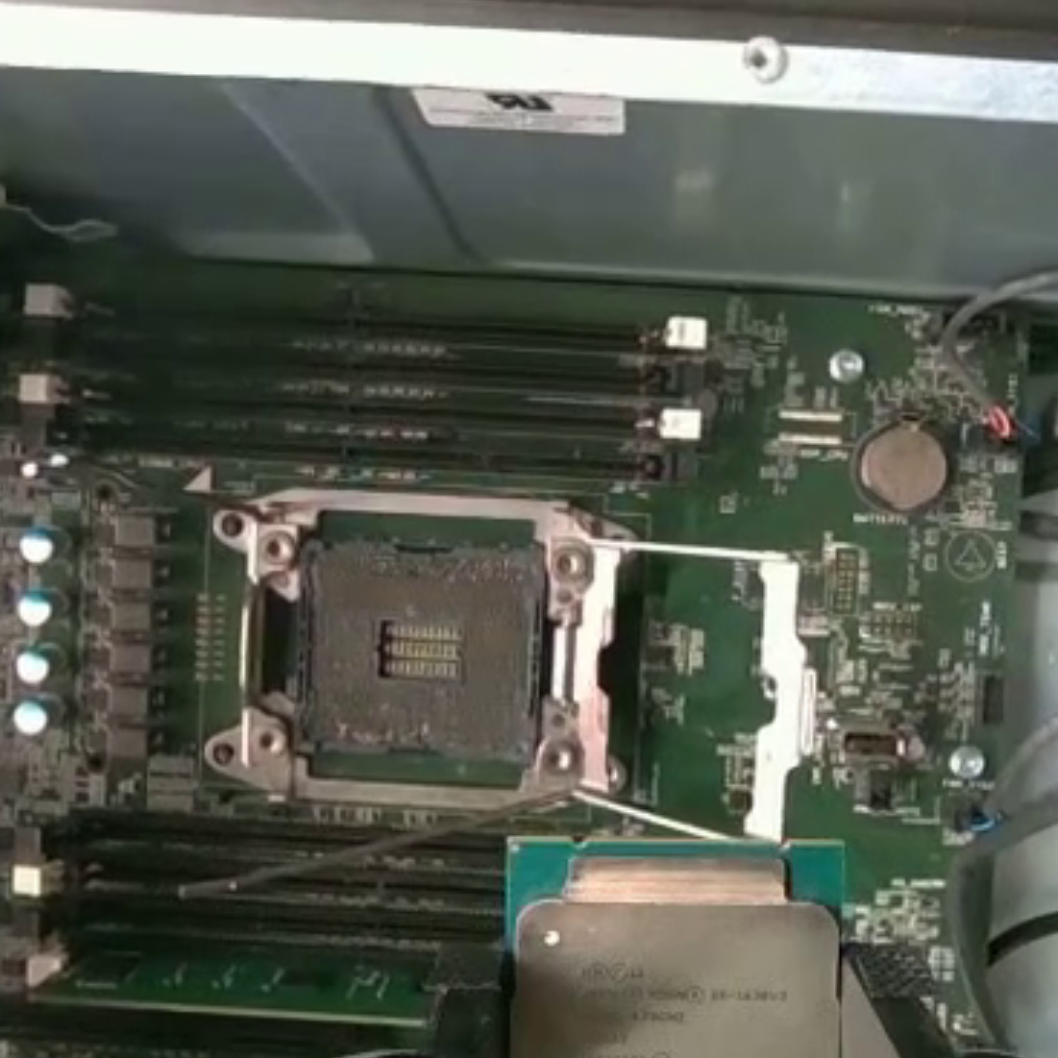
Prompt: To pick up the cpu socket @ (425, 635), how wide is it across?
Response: approx. 8.7 centimeters

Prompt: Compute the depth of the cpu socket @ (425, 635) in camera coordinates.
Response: approx. 27.7 centimeters

